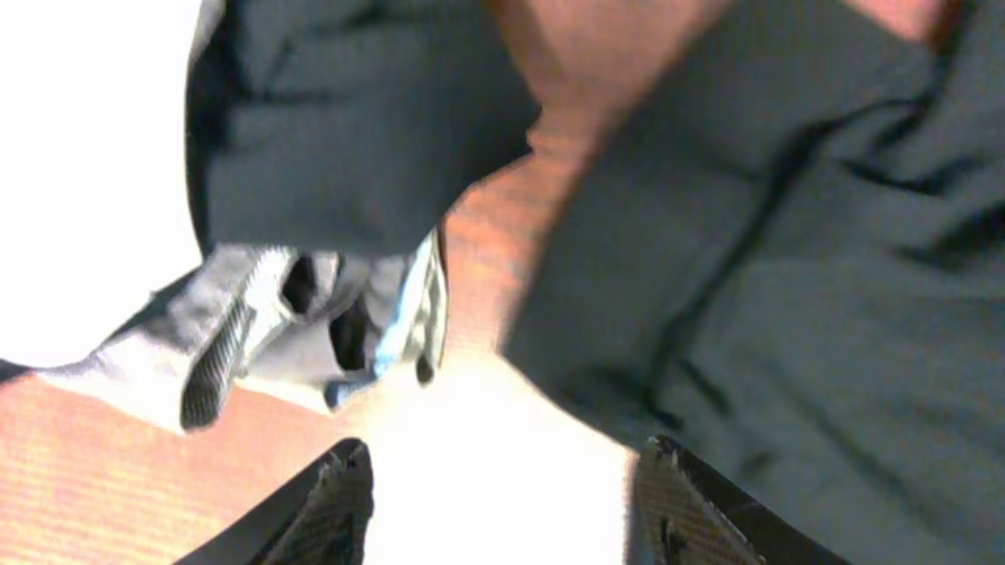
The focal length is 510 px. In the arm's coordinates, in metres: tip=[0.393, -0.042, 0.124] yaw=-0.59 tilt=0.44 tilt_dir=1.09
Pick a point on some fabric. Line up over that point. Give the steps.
Fabric: pixel (762, 319)
Going straight down, the gripper lands at: (518, 354)
Offset right in the picture ≈ 0.106 m
Offset up in the picture ≈ 0.018 m
Picture right, in the arm's axes = (cos(yaw), sin(yaw)) = (cos(-0.59), sin(-0.59)) = (0.831, -0.556)
Picture up, in the arm's axes = (-sin(yaw), cos(yaw)) = (0.556, 0.831)
Move = offset right × picture right + offset up × picture up = 0.106 × (0.831, -0.556) + 0.018 × (0.556, 0.831) = (0.098, -0.044) m
Goal = tip + move = (0.393, -0.042) + (0.098, -0.044) = (0.491, -0.086) m
Length of the move = √(0.098² + (-0.044)²) = 0.107 m
Lined up before moving (within 0.02 m)? 0.107 ≥ 0.02, so no
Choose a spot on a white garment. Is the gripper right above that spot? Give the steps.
White garment: pixel (99, 245)
Going straight down, the gripper lands at: (518, 354)
Offset right in the picture ≈ -0.102 m
Offset up in the picture ≈ 0.041 m
Picture right, in the arm's axes = (cos(yaw), sin(yaw)) = (cos(-0.59), sin(-0.59)) = (0.831, -0.556)
Picture up, in the arm's axes = (-sin(yaw), cos(yaw)) = (0.556, 0.831)
Move = offset right × picture right + offset up × picture up = -0.102 × (0.831, -0.556) + 0.041 × (0.556, 0.831) = (-0.062, 0.091) m
Goal = tip + move = (0.393, -0.042) + (-0.062, 0.091) = (0.331, 0.049) m
Length of the move = √((-0.062)² + 0.091²) = 0.110 m
Lined up (within 0.02 m)? 0.110 ≥ 0.02, so no
